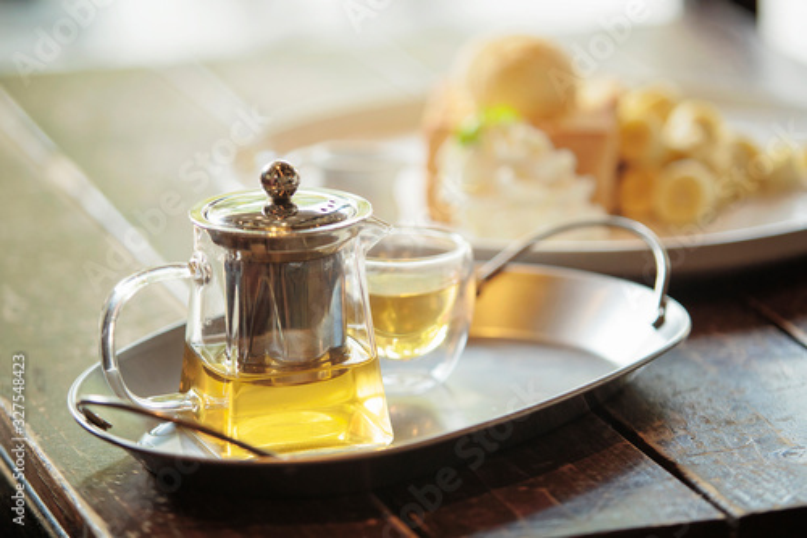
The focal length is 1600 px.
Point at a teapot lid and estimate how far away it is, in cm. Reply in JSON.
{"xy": [280, 207], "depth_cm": 69.3}
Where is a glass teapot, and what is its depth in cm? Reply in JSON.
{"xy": [271, 320], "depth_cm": 69.5}
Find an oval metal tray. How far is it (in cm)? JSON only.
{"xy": [451, 420], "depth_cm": 74.9}
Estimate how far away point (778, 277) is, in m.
0.98
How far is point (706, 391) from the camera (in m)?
0.80
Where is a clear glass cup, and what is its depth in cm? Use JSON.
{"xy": [420, 304], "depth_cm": 78.2}
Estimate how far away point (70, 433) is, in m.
0.76
